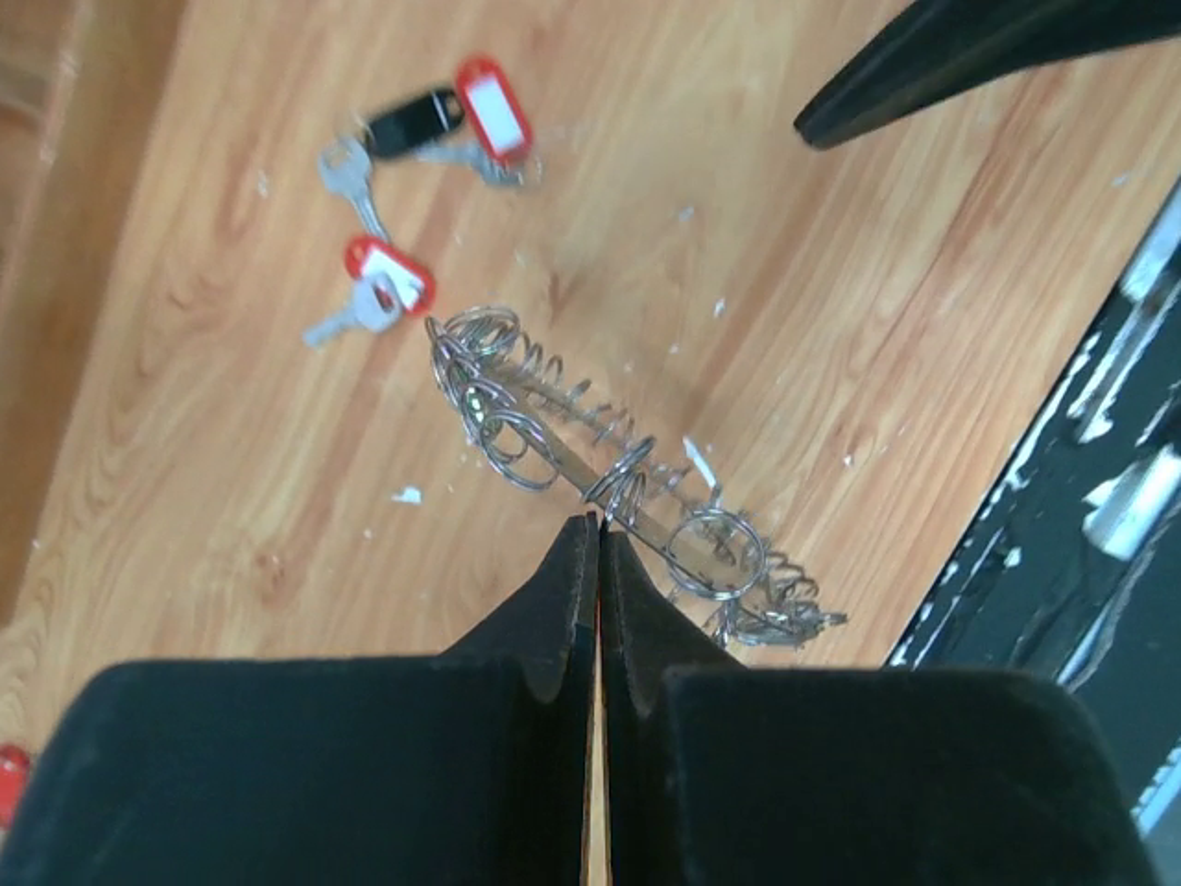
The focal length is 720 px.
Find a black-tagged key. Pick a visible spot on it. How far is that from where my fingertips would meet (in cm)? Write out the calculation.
Where the fingertips would meet: pixel (598, 539), depth ≈ 14.9 cm
Black-tagged key: pixel (399, 130), depth ≈ 31.6 cm
Ahead = object depth - fingertip depth = 31.6 - 14.9 = 16.7 cm
Right of the fingertips ≈ -8.9 cm
Down from the fingertips ≈ -15.9 cm
Straight-line distance = √(ahead² + right² + down²) = √(16.7² + (-8.9)² + (-15.9)²) = 24.7 cm
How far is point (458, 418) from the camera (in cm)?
33.0
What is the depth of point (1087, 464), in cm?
29.6
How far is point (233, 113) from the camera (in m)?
0.330
